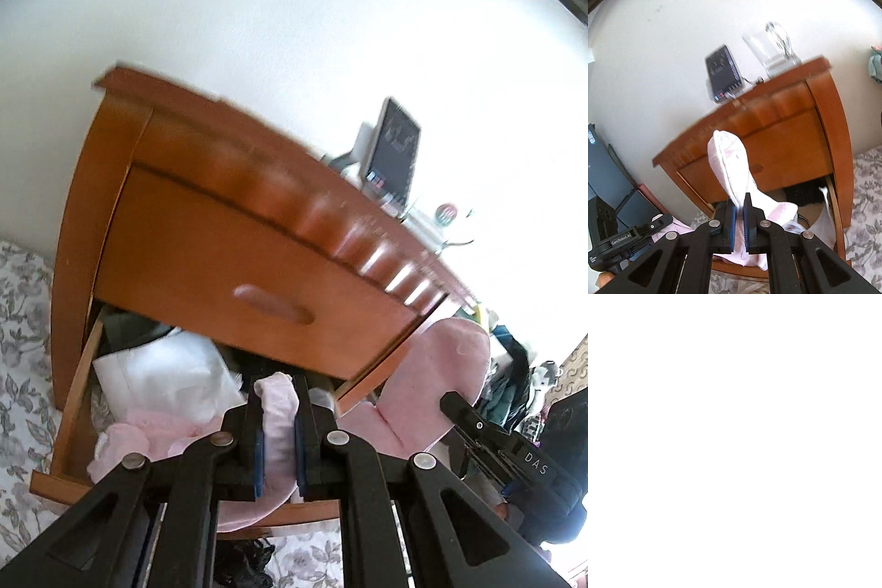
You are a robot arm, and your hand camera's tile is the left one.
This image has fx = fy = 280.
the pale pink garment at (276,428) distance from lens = 9 centimetres
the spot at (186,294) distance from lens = 27 centimetres
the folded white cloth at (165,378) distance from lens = 27 centimetres
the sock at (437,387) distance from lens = 20 centimetres
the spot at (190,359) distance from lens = 31 centimetres
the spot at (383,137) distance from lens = 29 centimetres
